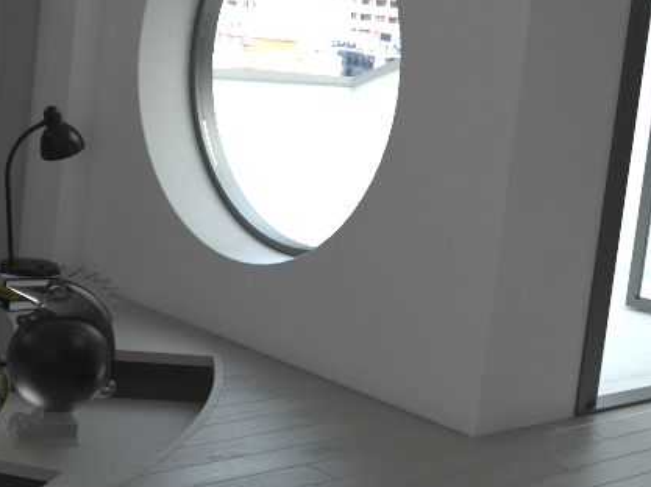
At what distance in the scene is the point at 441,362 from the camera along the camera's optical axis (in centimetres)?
445

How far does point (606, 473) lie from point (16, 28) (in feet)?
10.3

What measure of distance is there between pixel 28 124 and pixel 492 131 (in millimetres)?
2467

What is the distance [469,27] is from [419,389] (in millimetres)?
1182

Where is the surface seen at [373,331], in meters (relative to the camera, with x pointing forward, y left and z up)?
(4.67, -0.16, -0.29)

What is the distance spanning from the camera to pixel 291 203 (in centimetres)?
2414

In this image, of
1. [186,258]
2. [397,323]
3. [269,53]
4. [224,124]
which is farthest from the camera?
[269,53]

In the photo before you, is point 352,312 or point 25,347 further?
point 352,312

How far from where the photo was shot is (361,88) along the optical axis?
24492 millimetres

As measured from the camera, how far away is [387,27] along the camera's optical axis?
33.9m

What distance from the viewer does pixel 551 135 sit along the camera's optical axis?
4.33 meters

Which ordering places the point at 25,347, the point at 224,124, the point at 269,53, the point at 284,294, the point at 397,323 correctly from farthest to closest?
the point at 269,53
the point at 224,124
the point at 284,294
the point at 397,323
the point at 25,347

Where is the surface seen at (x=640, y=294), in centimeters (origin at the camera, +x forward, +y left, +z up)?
(2705, -619, -99)

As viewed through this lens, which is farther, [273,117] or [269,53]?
[269,53]

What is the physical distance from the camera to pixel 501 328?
435cm

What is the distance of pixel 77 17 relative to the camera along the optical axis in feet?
18.6

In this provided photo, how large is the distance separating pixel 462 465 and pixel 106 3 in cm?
268

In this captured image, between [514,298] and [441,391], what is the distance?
384 mm

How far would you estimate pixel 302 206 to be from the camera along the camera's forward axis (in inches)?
949

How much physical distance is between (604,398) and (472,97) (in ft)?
4.27

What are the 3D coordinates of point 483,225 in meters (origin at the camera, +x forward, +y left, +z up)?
(4.30, -0.49, 0.06)

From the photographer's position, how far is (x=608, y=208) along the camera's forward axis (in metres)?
4.60

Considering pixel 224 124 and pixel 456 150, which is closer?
pixel 456 150
